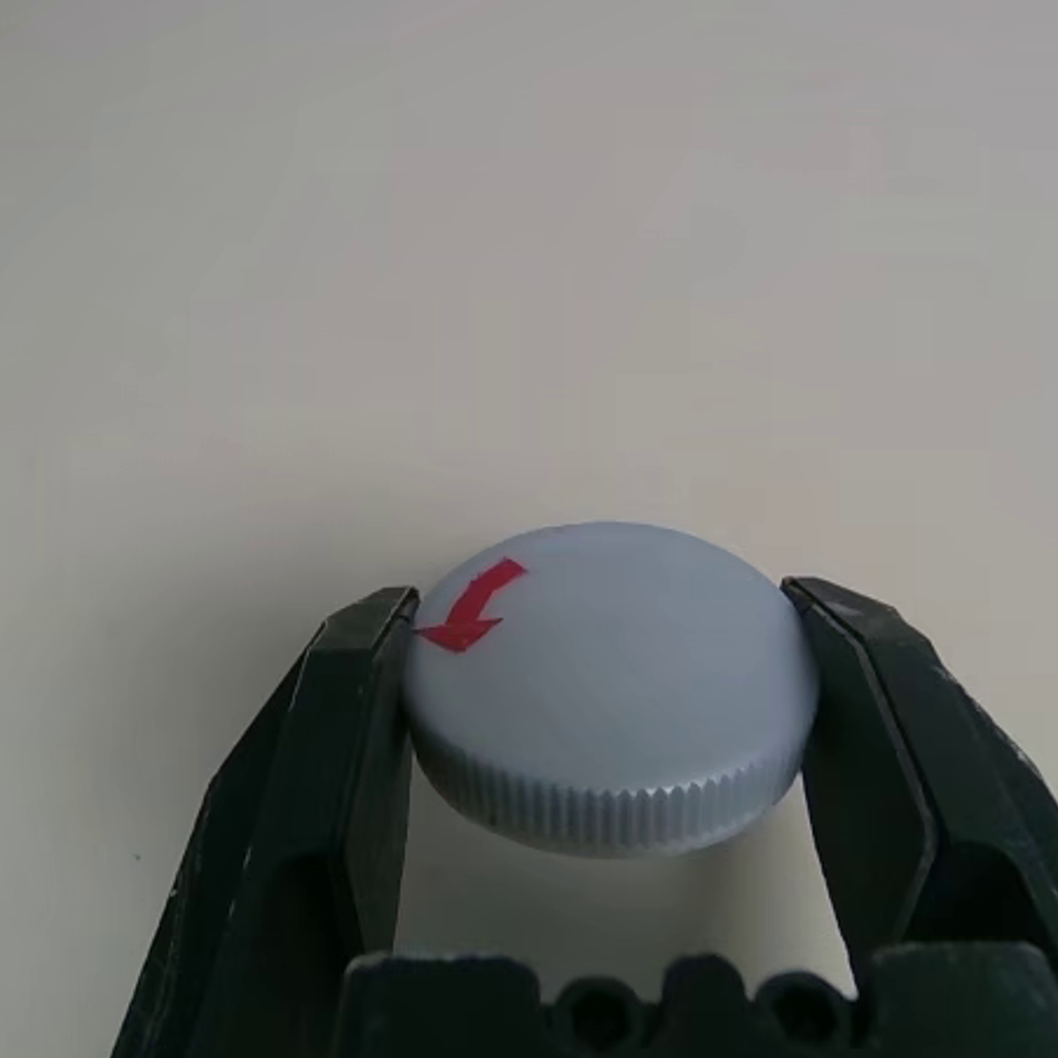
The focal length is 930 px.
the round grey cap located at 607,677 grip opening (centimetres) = 4.7
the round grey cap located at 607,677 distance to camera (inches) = 4.0
